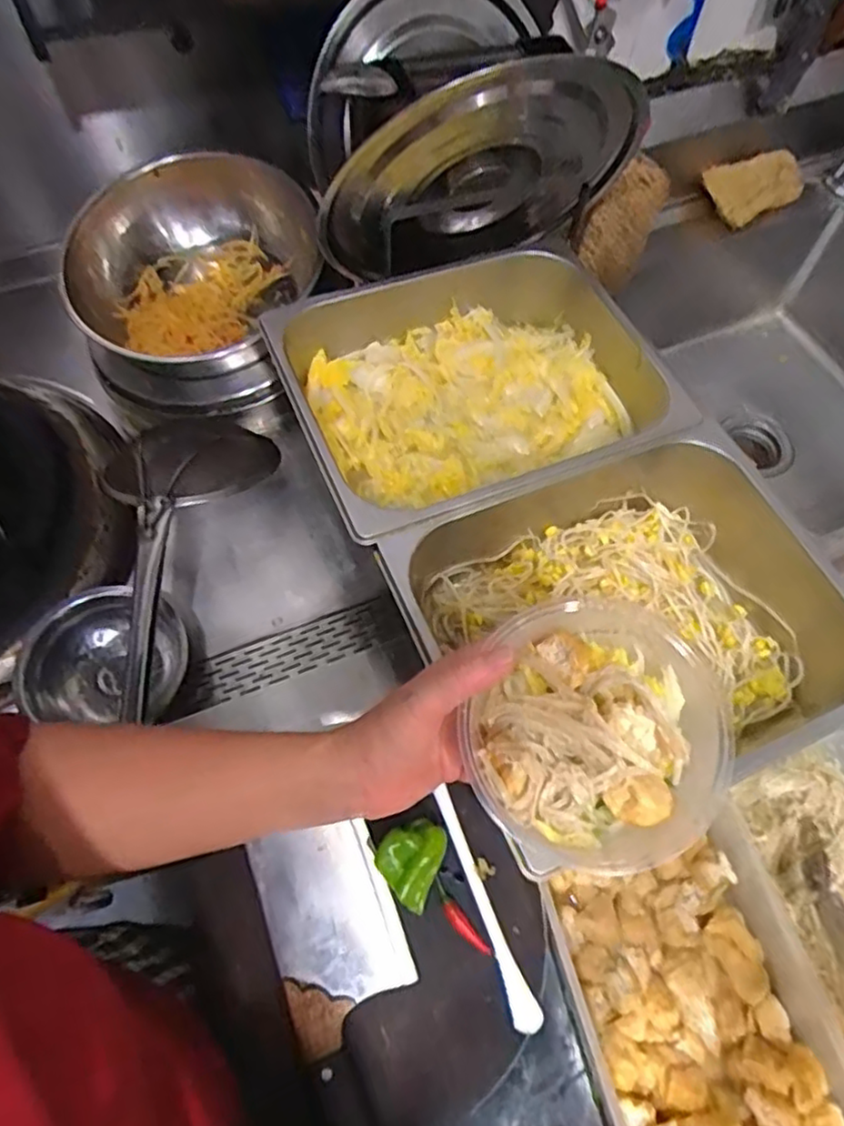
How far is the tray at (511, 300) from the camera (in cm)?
61.5
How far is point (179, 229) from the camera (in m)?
0.670
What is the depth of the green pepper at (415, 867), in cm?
47.3
